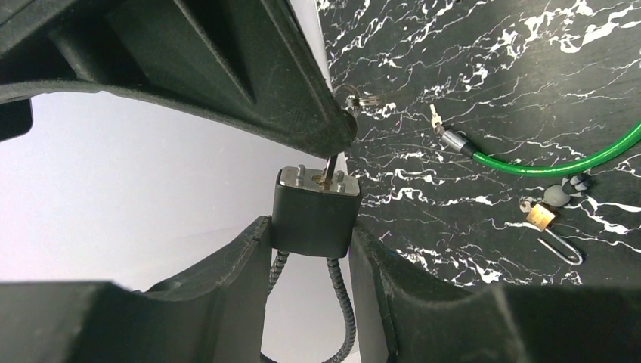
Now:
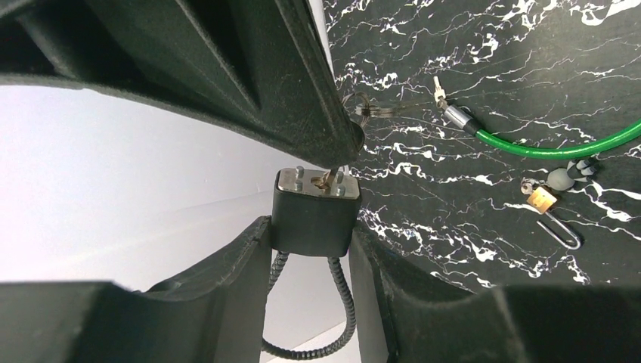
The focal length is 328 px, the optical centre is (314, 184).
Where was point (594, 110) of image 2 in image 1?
[581, 128]
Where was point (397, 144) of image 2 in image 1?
[398, 170]
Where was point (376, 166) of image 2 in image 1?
[379, 193]
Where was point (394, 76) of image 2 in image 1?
[392, 106]
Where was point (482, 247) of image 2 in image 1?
[487, 268]
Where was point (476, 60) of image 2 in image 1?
[469, 88]
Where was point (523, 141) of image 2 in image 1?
[518, 160]
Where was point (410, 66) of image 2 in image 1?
[407, 96]
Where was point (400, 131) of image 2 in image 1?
[400, 157]
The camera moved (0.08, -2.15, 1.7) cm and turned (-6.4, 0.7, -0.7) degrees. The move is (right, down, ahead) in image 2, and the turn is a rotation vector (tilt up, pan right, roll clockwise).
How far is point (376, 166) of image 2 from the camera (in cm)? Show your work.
In image 1: (379, 193)
Lens distortion: small
With the camera's turn undone = (379, 193) rotated by (6.4, -0.7, 0.7) degrees = (375, 157)
Shift in y = 157 - 166 = -9 px, too small to triangulate
Estimated depth: about 70.8 cm
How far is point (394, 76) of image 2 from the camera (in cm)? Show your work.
In image 1: (392, 106)
Lens distortion: small
With the camera's turn undone = (392, 106) rotated by (6.4, -0.7, 0.7) degrees = (392, 67)
Shift in y = 67 - 76 = -9 px, too small to triangulate
Estimated depth: about 60.2 cm
